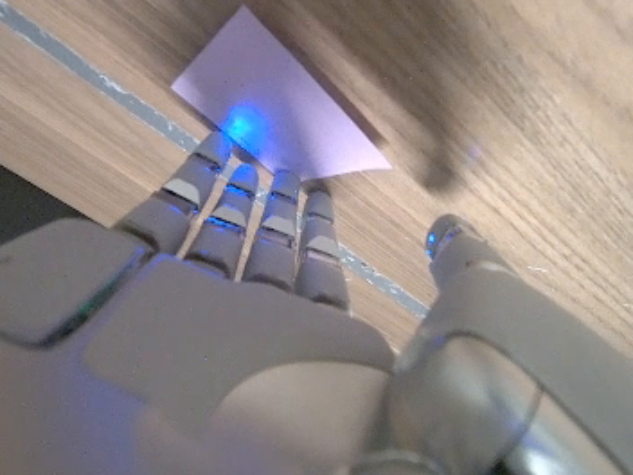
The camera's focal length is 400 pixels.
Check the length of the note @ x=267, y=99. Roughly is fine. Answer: 6 centimeters
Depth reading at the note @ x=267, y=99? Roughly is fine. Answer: 13 centimeters
